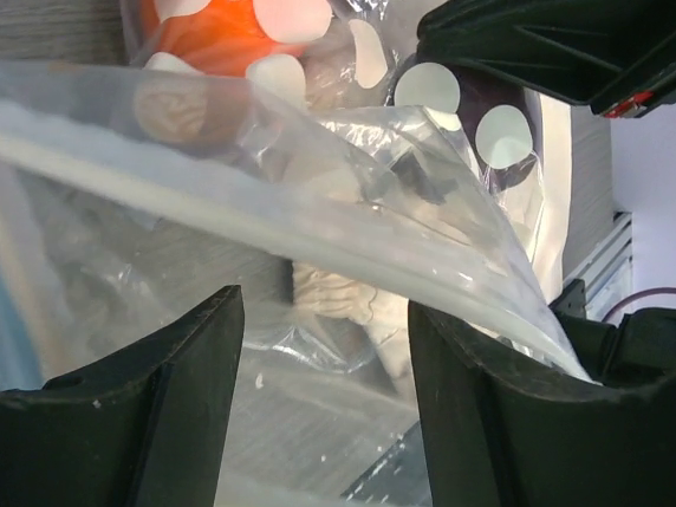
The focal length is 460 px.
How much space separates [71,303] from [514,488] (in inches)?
7.37

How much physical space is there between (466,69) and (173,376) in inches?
7.07

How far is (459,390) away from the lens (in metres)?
0.091

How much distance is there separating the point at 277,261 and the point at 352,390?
4.48 inches

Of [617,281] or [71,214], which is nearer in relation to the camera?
[71,214]

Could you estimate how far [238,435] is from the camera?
25.8 centimetres

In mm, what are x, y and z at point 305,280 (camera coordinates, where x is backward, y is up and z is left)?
(-258, -15, 18)

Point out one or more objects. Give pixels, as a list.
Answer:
- white zip strip (130, 182)

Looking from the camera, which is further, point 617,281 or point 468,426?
point 617,281

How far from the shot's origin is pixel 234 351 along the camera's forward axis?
0.135 m

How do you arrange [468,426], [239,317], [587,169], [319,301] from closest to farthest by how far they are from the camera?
1. [468,426]
2. [239,317]
3. [319,301]
4. [587,169]

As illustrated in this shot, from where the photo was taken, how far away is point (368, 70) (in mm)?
186

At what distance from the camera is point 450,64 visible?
197 mm

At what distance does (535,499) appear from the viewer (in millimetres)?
64

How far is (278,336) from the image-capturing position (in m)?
0.270

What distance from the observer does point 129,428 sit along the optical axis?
65 millimetres

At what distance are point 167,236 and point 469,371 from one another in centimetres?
17.3

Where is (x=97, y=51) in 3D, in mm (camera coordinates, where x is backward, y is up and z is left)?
(-189, 84, 101)
